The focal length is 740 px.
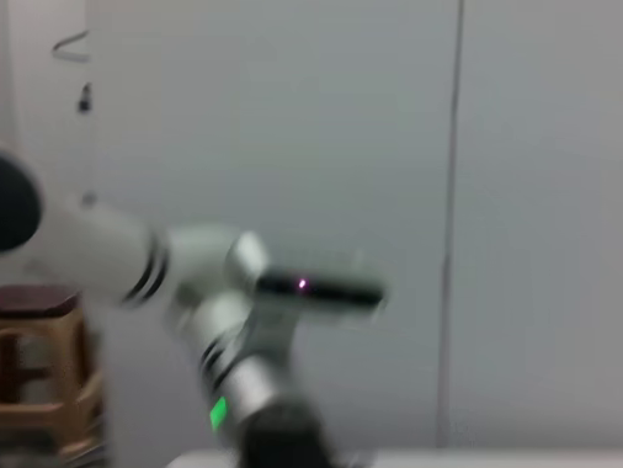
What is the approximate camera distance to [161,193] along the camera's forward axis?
0.814 metres

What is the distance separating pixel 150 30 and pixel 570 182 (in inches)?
17.94

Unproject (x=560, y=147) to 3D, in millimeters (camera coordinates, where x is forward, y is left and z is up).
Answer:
(752, -252, 88)

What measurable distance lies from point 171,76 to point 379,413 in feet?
1.432

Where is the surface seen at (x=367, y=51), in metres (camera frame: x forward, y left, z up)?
(0.748, -0.056, 0.183)

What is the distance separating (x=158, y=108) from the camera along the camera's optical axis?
2.589ft

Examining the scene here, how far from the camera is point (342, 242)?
80.5cm

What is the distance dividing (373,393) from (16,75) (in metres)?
1.692

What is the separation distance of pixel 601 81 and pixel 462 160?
15.2cm

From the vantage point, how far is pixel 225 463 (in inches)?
29.08

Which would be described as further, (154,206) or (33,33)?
(33,33)

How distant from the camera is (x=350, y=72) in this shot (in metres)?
0.755

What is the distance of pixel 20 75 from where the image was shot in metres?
2.135

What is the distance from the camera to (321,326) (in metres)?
0.835

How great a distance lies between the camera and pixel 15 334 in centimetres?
206.2

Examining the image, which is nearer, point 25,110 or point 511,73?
point 511,73

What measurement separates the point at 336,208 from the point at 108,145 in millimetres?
253

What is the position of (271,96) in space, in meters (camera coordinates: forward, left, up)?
(0.772, 0.041, 0.142)

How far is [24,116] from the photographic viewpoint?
7.092 feet

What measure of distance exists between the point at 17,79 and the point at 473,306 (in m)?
1.744

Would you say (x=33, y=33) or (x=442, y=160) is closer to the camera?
(x=442, y=160)
